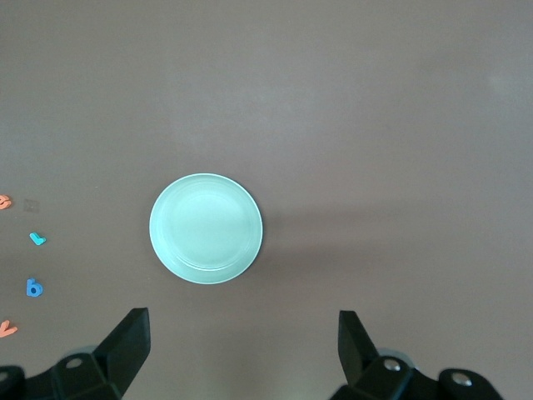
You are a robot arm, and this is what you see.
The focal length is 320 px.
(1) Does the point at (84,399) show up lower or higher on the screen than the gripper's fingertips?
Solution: In the camera image, the point at (84,399) appears lower than the gripper's fingertips.
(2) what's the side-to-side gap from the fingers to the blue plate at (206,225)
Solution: Looks like 9.8 cm to the left.
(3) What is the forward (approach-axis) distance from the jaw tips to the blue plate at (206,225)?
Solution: 41.8 cm or so.
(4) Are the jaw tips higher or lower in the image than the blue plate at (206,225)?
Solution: In the image, the jaw tips appear lower than the blue plate at (206,225).
